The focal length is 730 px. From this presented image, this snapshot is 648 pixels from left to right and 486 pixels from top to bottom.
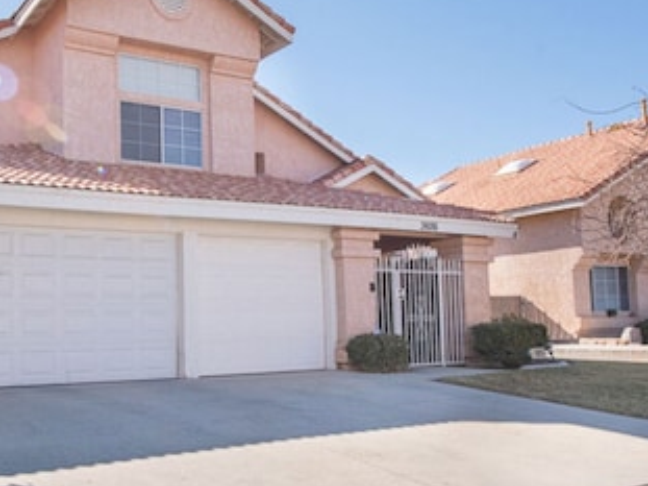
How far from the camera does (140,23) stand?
47.1 feet

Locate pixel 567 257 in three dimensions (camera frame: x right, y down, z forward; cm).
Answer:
(743, 49, 2373)

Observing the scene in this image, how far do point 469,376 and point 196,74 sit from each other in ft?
26.9

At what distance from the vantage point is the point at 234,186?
13734 millimetres

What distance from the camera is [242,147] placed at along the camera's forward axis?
15587mm

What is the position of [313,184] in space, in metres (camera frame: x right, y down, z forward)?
(-0.28, -1.31, 16.66)

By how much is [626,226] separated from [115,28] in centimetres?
1071

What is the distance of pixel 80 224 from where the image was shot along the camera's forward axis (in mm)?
11264

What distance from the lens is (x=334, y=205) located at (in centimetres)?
1385

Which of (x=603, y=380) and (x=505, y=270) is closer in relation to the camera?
(x=603, y=380)

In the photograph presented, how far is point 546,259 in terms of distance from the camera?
24.5 metres

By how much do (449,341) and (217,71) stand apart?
294 inches

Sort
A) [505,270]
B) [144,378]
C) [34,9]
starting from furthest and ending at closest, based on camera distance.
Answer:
[505,270] → [34,9] → [144,378]

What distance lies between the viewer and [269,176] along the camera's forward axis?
16939mm

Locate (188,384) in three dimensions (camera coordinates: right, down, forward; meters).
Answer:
(-2.16, 2.25, 11.27)

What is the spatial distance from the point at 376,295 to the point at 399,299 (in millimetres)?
670

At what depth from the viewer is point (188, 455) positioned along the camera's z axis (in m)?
6.61

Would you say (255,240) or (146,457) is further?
(255,240)

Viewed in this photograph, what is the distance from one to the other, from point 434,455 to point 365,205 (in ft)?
26.3

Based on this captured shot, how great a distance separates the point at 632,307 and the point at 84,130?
19016 millimetres

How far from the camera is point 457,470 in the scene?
656cm

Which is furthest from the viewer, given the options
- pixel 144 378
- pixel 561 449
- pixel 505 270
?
pixel 505 270

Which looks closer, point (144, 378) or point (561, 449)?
point (561, 449)
